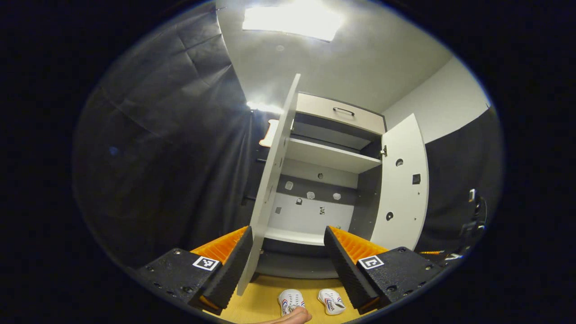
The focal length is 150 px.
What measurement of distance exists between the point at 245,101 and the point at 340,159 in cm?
93.4

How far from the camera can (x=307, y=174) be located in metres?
0.783

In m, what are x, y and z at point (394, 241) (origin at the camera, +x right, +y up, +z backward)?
(0.362, -0.298, -0.312)

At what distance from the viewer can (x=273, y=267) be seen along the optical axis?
0.472 meters

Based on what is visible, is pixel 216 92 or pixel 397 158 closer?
pixel 397 158

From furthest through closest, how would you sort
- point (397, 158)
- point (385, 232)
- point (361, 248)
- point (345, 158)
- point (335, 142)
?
point (335, 142)
point (345, 158)
point (397, 158)
point (385, 232)
point (361, 248)

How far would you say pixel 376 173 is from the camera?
0.604 metres

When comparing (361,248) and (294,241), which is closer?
(361,248)

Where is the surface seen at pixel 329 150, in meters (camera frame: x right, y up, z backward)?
(0.179, 0.066, -0.603)

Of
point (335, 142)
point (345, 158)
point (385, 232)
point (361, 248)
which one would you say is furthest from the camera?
point (335, 142)

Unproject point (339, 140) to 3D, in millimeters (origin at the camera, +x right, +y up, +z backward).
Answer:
(301, 156, -799)

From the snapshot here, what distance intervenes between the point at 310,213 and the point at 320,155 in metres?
0.364

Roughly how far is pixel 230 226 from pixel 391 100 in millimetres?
2805

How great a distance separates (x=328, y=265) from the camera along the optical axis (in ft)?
1.789

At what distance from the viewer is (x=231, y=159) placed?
1037mm

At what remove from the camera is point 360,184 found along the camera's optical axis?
0.738 meters

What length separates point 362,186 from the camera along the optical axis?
0.719m

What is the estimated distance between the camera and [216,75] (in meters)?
0.602

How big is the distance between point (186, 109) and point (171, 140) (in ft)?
0.560

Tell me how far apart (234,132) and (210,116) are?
0.371 meters

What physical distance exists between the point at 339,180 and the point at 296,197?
267 mm

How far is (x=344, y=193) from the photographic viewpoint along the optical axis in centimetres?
76.6

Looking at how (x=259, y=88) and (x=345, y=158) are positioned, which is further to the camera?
(x=259, y=88)
